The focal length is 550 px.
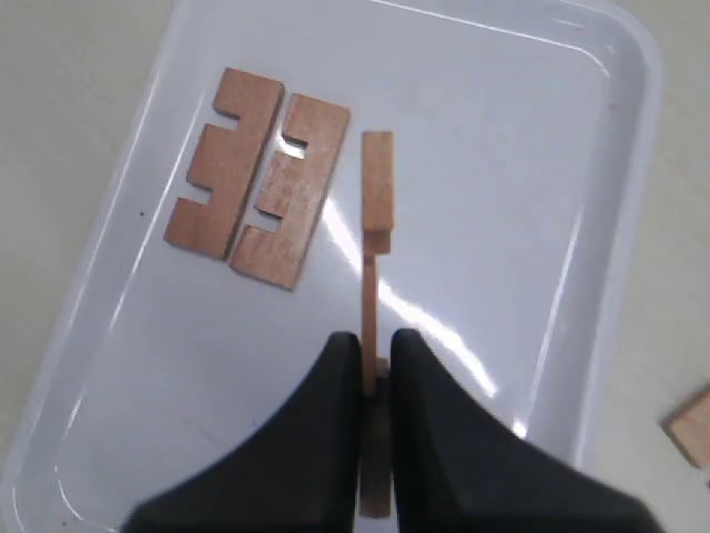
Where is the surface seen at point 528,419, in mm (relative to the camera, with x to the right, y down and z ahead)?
(65, 65, 205)

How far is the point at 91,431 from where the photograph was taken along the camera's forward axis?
210 mm

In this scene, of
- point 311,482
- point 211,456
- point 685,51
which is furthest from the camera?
point 685,51

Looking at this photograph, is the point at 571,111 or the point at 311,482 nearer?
the point at 311,482

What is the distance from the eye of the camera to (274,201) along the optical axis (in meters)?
0.22

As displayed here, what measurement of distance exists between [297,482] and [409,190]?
174mm

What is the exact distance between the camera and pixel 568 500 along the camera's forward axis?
5.6cm

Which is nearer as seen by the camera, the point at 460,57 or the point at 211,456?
the point at 211,456

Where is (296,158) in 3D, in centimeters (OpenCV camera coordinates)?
(-2.4, -3.6, 22.7)

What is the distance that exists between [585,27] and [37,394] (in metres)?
0.27

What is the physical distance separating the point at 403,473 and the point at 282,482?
0.119 feet

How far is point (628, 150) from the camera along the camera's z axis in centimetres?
21.9

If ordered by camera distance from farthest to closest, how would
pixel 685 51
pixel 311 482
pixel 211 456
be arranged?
pixel 685 51
pixel 211 456
pixel 311 482

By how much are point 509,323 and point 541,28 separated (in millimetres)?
128

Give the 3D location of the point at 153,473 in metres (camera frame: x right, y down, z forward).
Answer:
(-0.075, 0.086, 0.207)

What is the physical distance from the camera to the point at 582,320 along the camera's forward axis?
0.21m

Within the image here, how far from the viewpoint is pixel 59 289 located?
0.716ft

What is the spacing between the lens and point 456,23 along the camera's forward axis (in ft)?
0.79

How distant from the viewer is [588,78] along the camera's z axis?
0.23 m

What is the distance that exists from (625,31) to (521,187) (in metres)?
0.08

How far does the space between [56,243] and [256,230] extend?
81 millimetres

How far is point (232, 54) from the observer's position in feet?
0.79
